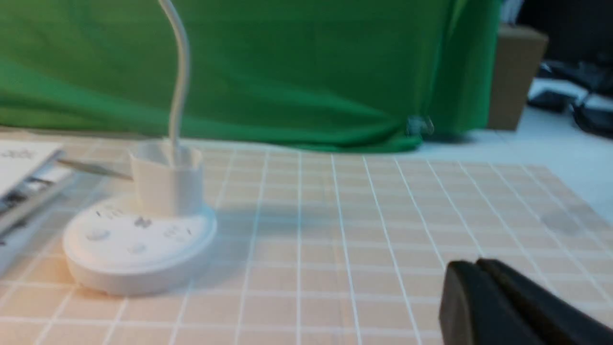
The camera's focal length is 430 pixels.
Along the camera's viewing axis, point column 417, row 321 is 37.4cm out.
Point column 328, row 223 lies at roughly 49.5cm from the camera.
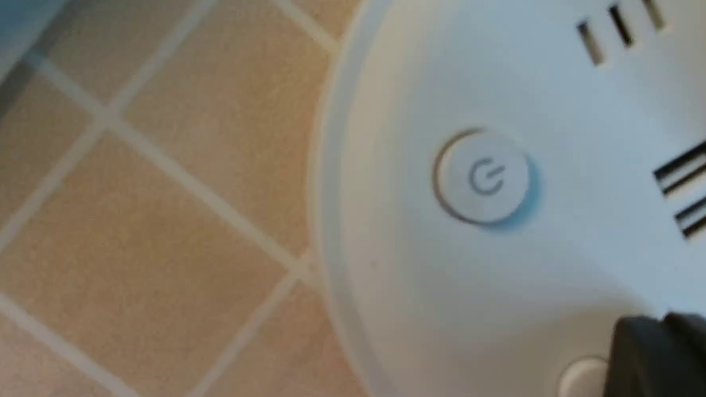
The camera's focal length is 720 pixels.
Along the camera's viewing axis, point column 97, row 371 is 14.2cm out.
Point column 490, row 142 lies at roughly 11.4cm from the camera.
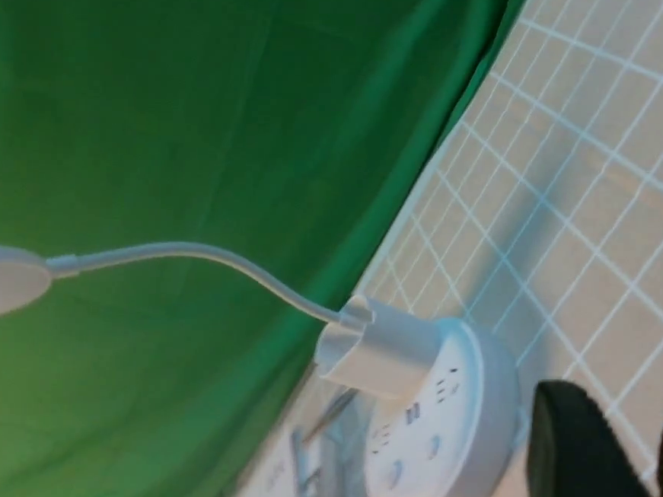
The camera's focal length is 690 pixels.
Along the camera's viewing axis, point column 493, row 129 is 56.2cm out.
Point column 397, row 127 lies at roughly 64.4cm from the camera.
